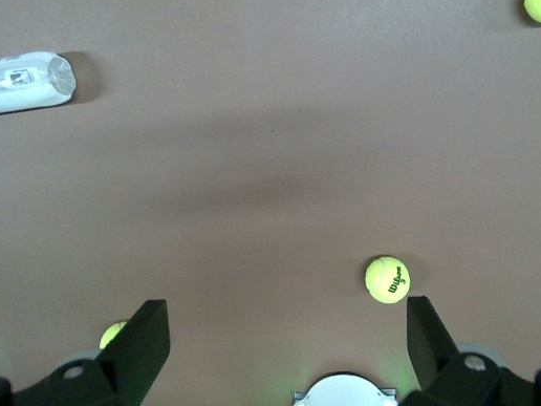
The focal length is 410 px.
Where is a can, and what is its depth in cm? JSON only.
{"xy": [24, 81], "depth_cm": 54.6}
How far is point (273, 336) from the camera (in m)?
0.70
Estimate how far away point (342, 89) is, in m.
0.59
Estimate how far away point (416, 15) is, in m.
0.55
